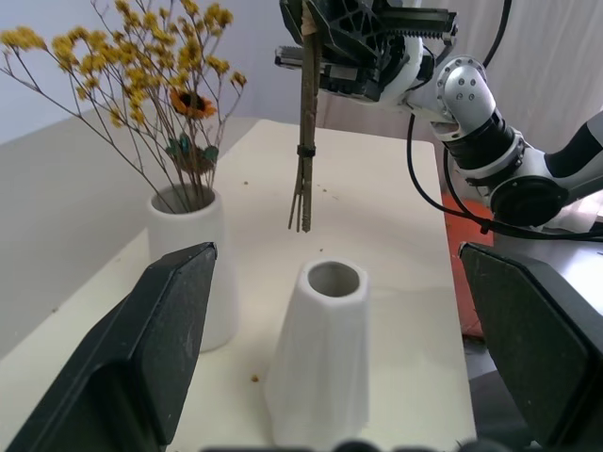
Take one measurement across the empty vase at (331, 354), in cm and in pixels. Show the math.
True span ~ 5.8 cm
Edge pixels: (275, 354), (368, 354)
Apparent span = 368 - 275 = 93 px
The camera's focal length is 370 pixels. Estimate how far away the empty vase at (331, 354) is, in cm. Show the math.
Depth = focal length * true span / apparent span = 370 * 5.8 / 93 = 23.1 cm
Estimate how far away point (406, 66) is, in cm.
27.6
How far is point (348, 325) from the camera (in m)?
0.208
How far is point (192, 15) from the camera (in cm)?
21.9
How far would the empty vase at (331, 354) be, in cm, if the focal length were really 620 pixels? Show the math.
Depth = focal length * true span / apparent span = 620 * 5.8 / 93 = 38.7 cm
